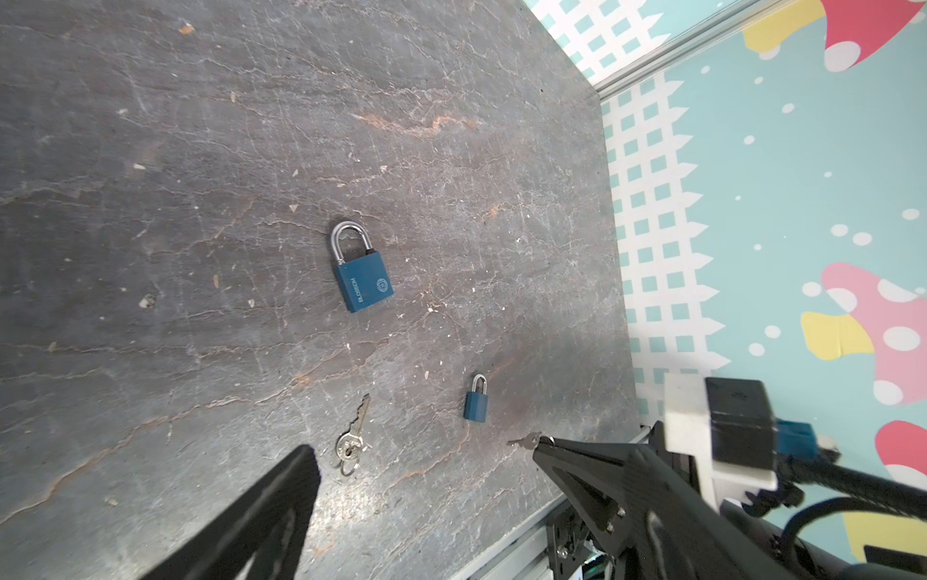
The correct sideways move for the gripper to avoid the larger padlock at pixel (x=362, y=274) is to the right.
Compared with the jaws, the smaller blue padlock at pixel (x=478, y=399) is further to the right in the image.
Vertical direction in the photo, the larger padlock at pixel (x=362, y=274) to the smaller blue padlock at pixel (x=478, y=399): down.
